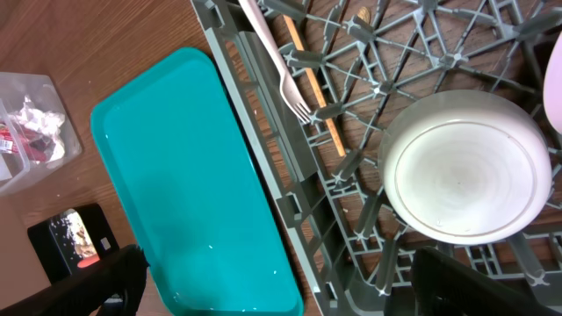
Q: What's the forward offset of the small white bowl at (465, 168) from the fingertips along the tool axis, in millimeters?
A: Roughly 96 mm.
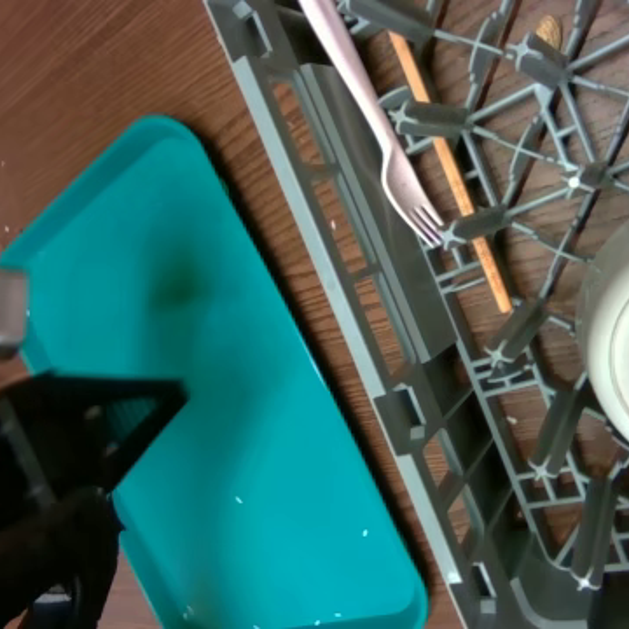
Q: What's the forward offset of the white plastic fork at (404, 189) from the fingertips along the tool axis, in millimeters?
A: Roughly 232 mm.
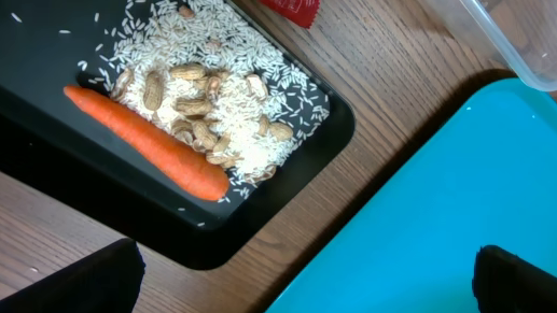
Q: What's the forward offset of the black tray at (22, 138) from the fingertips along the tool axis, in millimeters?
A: Roughly 154 mm.
